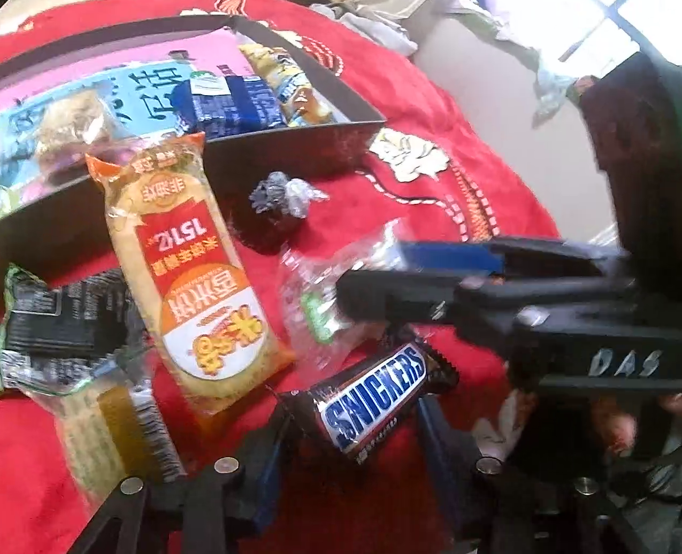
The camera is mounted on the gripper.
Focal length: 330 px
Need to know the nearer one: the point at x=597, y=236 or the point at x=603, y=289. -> point at x=603, y=289
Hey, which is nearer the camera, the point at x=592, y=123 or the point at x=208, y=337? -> point at x=208, y=337
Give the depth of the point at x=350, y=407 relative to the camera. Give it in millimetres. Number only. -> 96
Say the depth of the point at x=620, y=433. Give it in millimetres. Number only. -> 97
